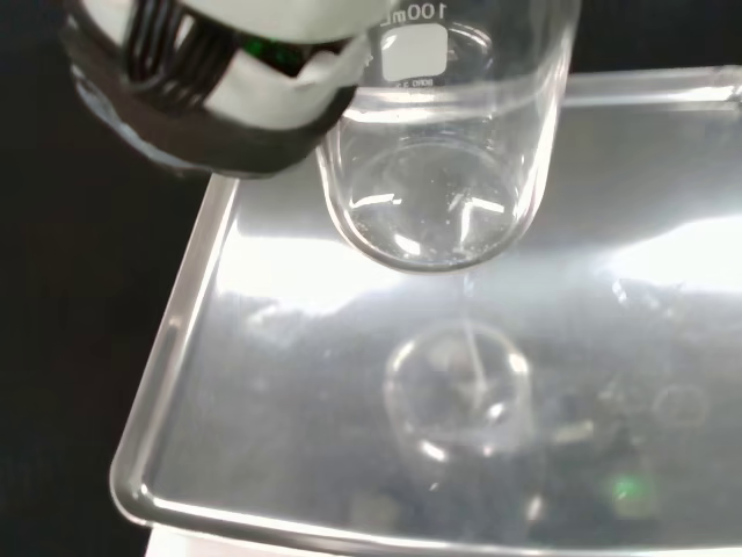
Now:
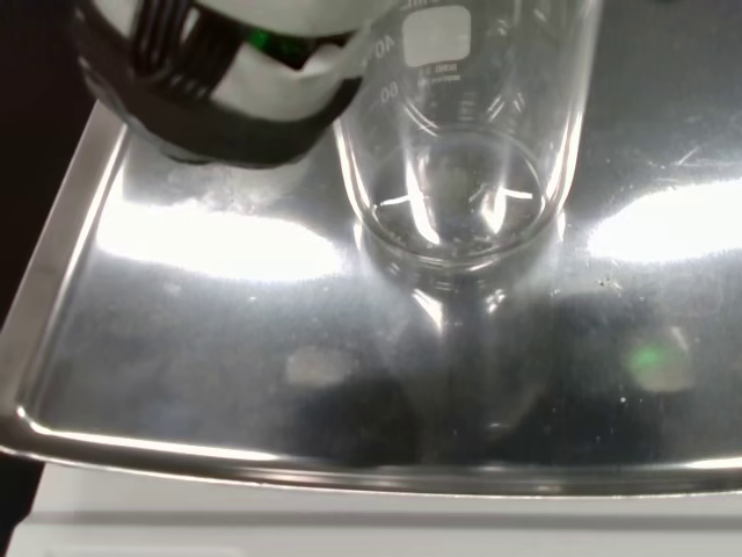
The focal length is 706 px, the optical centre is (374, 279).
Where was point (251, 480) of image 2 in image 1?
[320, 553]
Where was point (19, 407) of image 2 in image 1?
[143, 484]
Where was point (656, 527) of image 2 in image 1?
out of view
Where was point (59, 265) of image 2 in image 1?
[166, 363]
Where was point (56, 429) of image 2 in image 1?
[168, 503]
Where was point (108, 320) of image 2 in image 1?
[206, 412]
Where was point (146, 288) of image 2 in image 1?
[235, 385]
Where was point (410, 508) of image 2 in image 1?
out of view
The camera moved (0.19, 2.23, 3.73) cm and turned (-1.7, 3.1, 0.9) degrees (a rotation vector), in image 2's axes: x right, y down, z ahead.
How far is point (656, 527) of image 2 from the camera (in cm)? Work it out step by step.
In image 1: out of view, so can't triangulate
Depth ≈ 13.1 cm
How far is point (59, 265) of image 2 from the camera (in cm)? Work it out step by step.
In image 1: (166, 363)
Lens distortion: small
With the camera's turn undone = (166, 363) rotated by (1.7, -3.1, -0.9) degrees = (126, 347)
Shift in y = 347 − 265 = 82 px
Pixels from centre = 347 − 279 = 68 px
Depth = (focal length × move down − pixels from centre × move ahead) / shift = (706 × 2.23 − 68 × 3.73) / 82 = (1574.38 − 253.64) / 82 = 1320.74 / 82 = 16.1 cm
